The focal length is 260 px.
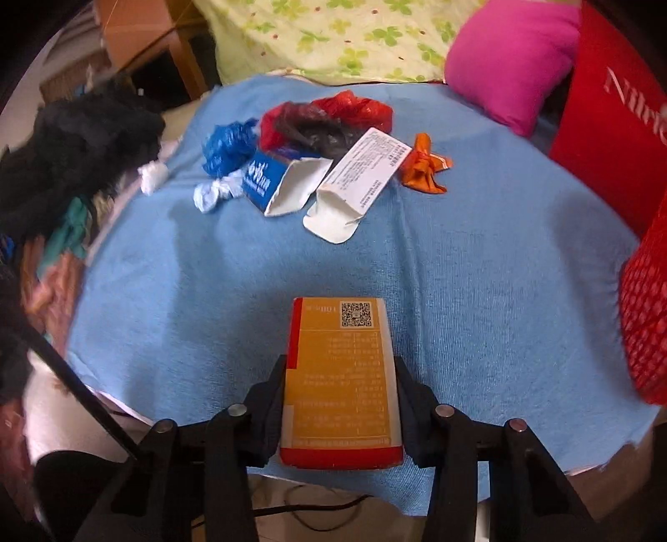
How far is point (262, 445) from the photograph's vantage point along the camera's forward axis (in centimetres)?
6.8

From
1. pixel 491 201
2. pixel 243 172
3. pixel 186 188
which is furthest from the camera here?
pixel 186 188

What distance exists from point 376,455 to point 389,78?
86.0cm

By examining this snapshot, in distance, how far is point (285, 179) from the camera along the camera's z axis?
0.203 meters

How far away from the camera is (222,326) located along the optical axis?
179 mm

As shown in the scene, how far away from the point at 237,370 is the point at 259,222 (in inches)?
5.84

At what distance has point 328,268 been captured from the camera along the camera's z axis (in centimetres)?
19.1

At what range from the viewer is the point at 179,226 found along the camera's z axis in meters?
0.268

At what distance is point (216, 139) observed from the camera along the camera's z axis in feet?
0.913

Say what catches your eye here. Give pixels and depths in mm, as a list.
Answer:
- blue blanket [459,259]: 177 mm
- orange carton [340,375]: 99 mm

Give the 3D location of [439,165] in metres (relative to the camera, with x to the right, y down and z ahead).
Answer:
(0.103, -0.131, 0.223)

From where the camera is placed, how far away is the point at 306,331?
0.113 m

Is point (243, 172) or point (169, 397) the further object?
point (243, 172)

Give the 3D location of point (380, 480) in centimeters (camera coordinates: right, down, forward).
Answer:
(2.5, 10.8, 11.9)

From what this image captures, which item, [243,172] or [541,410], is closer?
[541,410]

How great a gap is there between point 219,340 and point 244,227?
4.80 inches

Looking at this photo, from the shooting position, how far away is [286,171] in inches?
7.85

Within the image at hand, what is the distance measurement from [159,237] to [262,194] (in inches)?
6.70
